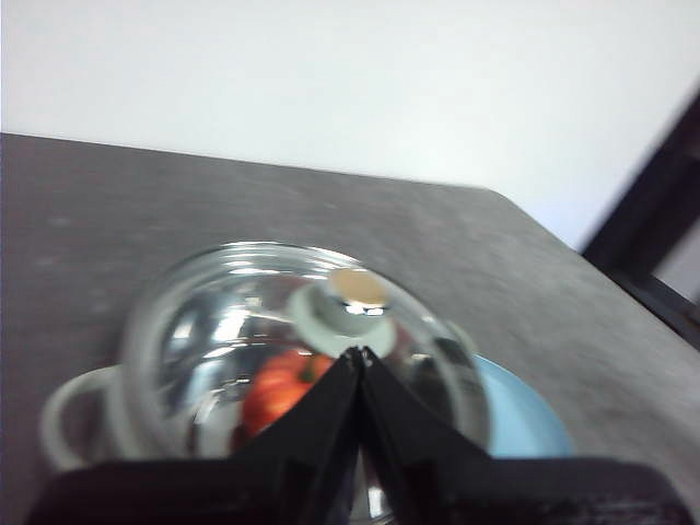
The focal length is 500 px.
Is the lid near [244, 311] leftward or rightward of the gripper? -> Left
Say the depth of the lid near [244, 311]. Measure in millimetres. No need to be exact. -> 373 mm
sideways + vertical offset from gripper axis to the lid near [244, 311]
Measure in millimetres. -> 86 mm to the left and 93 mm down
